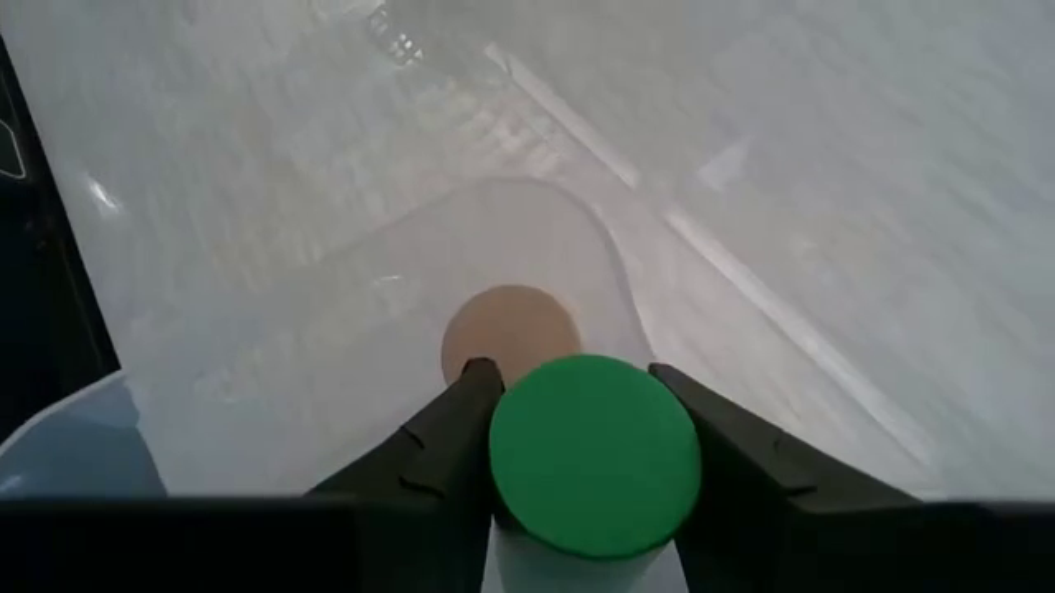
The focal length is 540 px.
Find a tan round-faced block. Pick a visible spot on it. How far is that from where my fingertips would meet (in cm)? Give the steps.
Where the fingertips would meet: at (577, 385), depth ≈ 10.9 cm
Tan round-faced block: at (511, 326), depth ≈ 17.1 cm
Forward = object depth - fingertip depth = 17.1 - 10.9 = 6.2 cm
Right of the fingertips ≈ -1.5 cm
Down from the fingertips ≈ -0.8 cm
Straight-line distance = √(forward² + right² + down²) = √(6.2² + (-1.5)² + (-0.8)²) = 6.4 cm
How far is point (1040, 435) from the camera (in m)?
0.14
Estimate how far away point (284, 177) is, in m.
0.21
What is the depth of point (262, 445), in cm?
17.2
